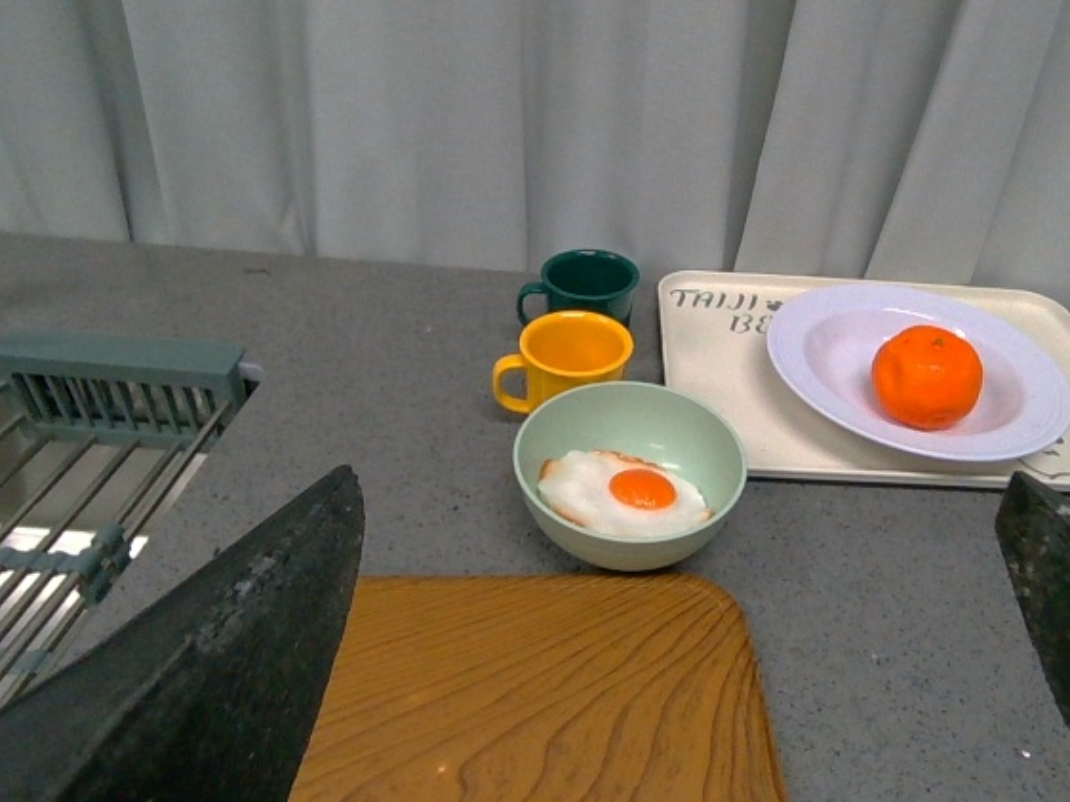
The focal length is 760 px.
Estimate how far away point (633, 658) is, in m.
0.372
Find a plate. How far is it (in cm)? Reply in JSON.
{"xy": [827, 334], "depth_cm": 63.8}
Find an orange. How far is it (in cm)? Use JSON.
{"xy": [924, 372], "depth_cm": 52.6}
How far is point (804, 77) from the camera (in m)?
0.602
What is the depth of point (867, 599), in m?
0.429
